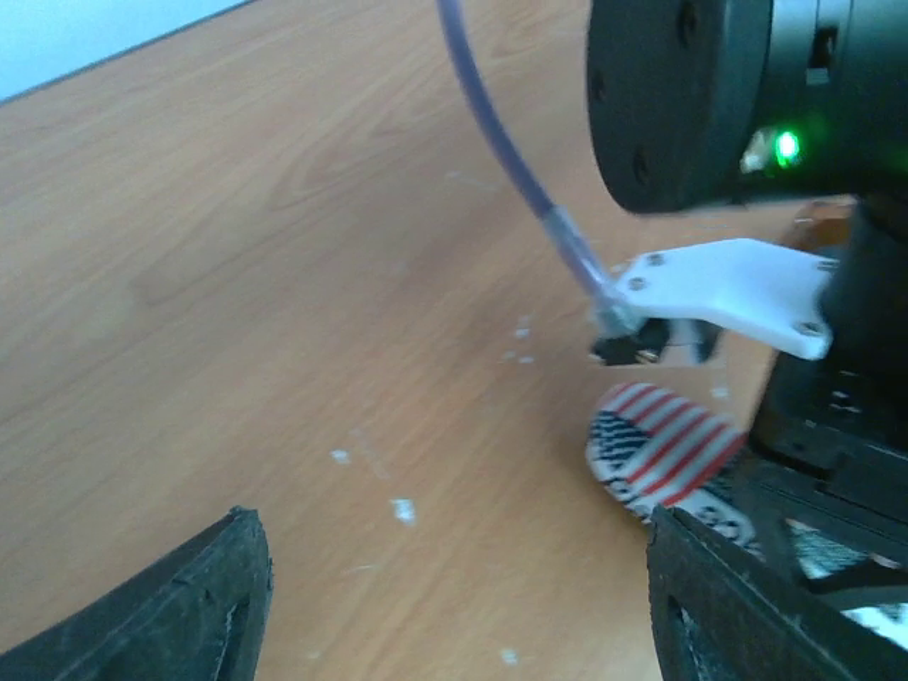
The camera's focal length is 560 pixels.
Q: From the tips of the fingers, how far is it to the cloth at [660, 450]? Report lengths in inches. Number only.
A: 6.2
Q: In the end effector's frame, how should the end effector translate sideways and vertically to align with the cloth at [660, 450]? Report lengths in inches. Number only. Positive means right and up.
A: 3.3, -2.5
